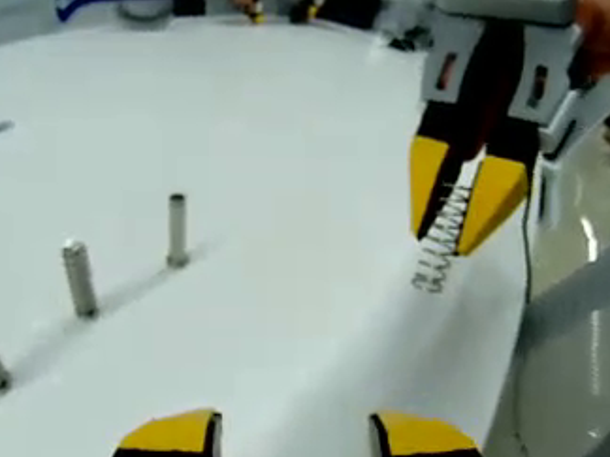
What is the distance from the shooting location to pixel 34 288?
230 mm

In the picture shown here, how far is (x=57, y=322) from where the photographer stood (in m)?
0.216

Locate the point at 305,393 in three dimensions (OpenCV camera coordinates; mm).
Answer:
(1, 97, 221)

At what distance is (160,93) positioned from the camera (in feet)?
1.818

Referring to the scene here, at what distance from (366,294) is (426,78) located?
0.168 meters

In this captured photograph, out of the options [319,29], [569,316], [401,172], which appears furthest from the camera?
[319,29]

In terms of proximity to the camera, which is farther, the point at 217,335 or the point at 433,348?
the point at 433,348

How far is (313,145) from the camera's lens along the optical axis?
1.622ft

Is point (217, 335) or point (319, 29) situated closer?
point (217, 335)

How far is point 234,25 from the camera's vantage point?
116.3cm

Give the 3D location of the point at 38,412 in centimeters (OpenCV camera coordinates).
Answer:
(-14.4, 10.2, 16.6)

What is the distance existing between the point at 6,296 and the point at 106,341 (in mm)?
88

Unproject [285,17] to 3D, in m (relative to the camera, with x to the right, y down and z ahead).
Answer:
(-0.077, -0.898, 1.535)

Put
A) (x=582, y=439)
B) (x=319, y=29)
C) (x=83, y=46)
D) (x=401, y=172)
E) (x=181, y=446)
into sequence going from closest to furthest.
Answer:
1. (x=181, y=446)
2. (x=582, y=439)
3. (x=401, y=172)
4. (x=83, y=46)
5. (x=319, y=29)

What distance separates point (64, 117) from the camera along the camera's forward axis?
1.448 feet

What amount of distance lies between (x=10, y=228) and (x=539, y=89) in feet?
1.246

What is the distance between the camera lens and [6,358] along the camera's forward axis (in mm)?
183

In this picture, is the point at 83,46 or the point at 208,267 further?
the point at 83,46

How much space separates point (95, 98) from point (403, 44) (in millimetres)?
1219

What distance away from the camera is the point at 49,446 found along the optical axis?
153 millimetres

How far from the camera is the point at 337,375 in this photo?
23.6cm

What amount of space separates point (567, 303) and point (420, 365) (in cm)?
15.7
